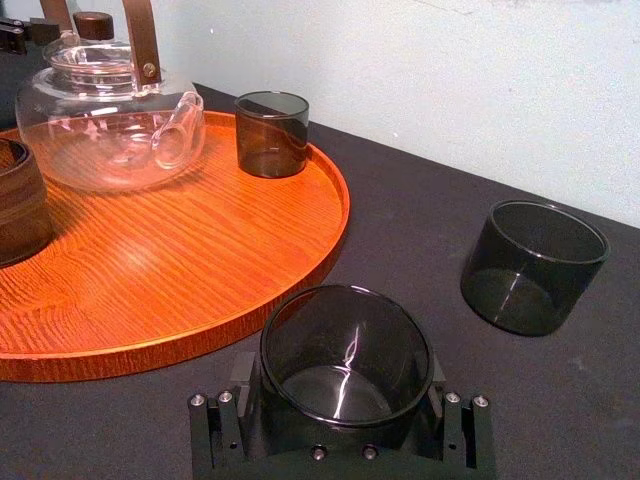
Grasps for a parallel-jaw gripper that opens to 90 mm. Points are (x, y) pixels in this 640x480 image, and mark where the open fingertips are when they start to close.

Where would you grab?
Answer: [[460, 235], [603, 298]]

